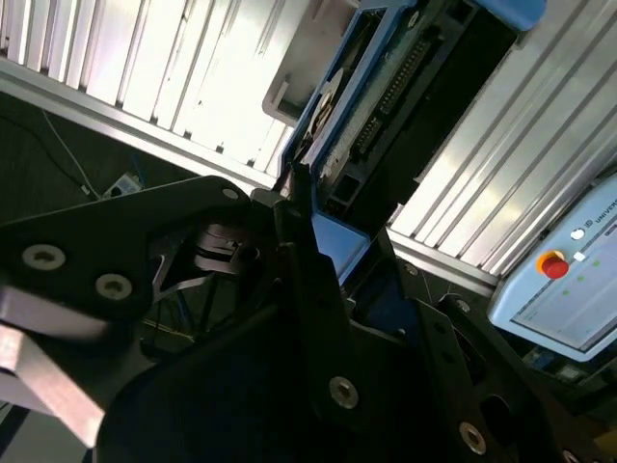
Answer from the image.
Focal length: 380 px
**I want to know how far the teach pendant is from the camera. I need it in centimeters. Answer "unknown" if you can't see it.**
52.6 cm

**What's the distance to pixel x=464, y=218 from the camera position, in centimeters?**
51.2 cm

